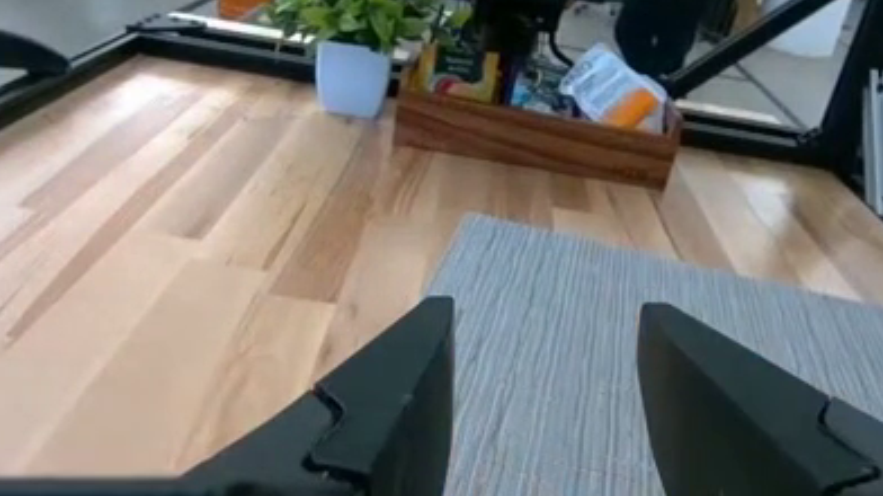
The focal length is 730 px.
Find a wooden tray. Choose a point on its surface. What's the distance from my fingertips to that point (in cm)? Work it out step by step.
Where the fingertips would meet: at (563, 338), depth ≈ 11.0 cm
Wooden tray: at (537, 140), depth ≈ 62.5 cm
Forward = object depth − fingertip depth = 62.5 − 11.0 = 51.5 cm
Right of the fingertips ≈ 2.5 cm
Down from the fingertips ≈ -7.9 cm
Straight-line distance = √(forward² + right² + down²) = √(51.5² + 2.5² + (-7.9)²) = 52.2 cm
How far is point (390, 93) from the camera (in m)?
0.725
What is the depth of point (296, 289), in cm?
41.1
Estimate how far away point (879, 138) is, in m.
0.705
